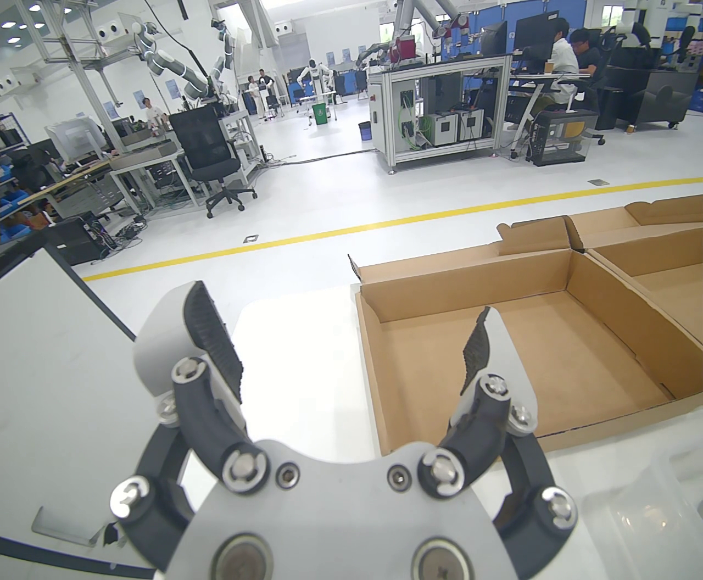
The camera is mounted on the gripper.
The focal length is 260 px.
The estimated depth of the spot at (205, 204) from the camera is 320.3 cm.
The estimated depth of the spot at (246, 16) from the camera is 430.5 cm.
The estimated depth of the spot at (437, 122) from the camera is 267.9 cm.
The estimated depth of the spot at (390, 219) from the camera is 213.7 cm.
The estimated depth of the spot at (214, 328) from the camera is 10.3 cm.
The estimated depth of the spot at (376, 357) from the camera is 29.0 cm.
